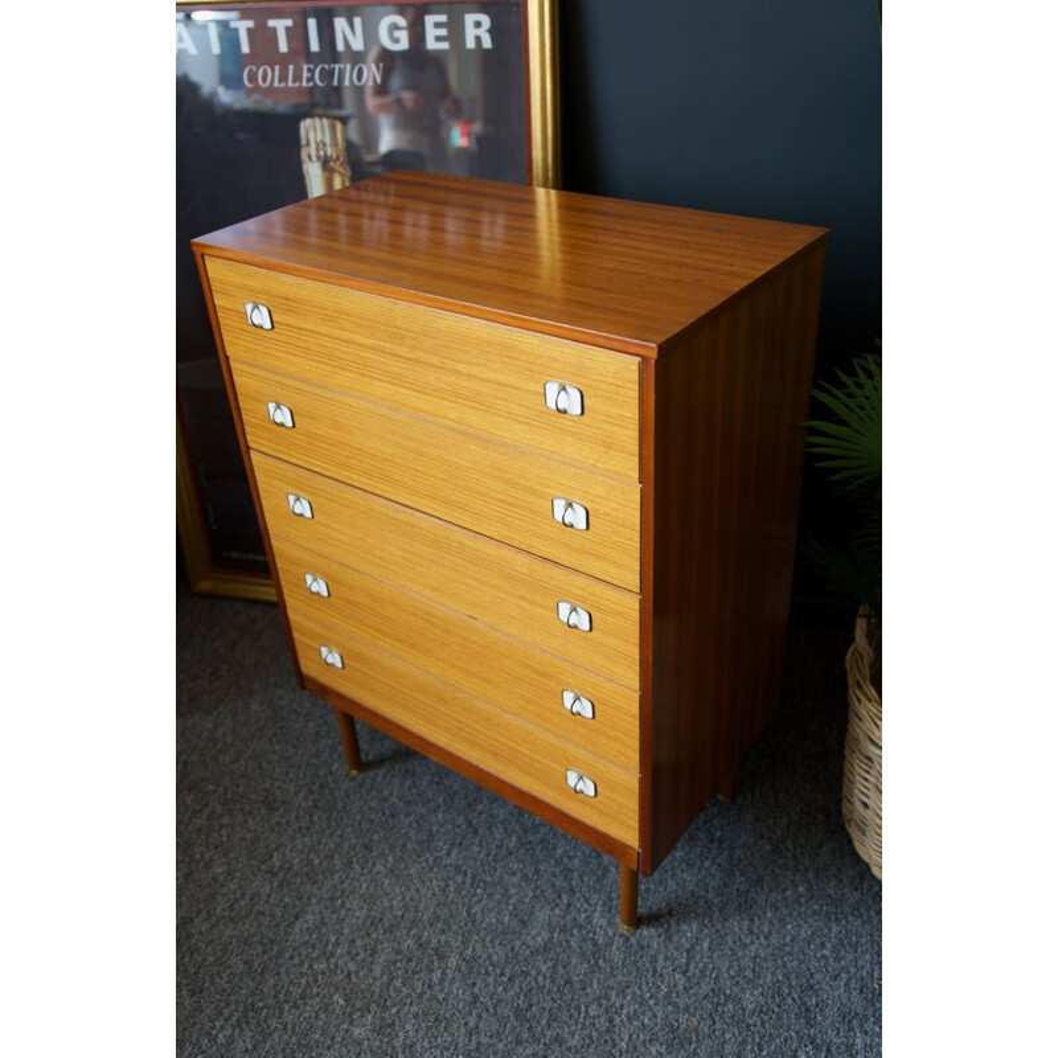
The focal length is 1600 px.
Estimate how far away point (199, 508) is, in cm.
303.0
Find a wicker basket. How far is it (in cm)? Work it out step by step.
Position in the image: (865, 743)
Edges: (865, 606), (873, 873)
Span in pixels = √((873 − 865)² + (873 − 606)²) = 267 px
True span ≈ 37.7 cm
Distance = focal length × true span / span in pixels = 1600 × 37.7 / 267 = 225.9 cm
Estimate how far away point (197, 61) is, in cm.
264.1
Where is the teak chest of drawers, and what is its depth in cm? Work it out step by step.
Position in the image: (527, 479)
Edges: (378, 177), (691, 817)
Span in pixels = √((691 − 378)² + (817 − 177)²) = 712 px
True span ≈ 92.9 cm
Distance = focal length × true span / span in pixels = 1600 × 92.9 / 712 = 208.8 cm
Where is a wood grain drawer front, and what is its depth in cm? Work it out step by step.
Position in the image: (434, 365)
Edges: (216, 298), (636, 425)
Span in pixels = √((636 − 216)² + (425 − 298)²) = 439 px
True span ≈ 54.5 cm
Distance = focal length × true span / span in pixels = 1600 × 54.5 / 439 = 198.6 cm
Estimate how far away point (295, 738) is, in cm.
269.9
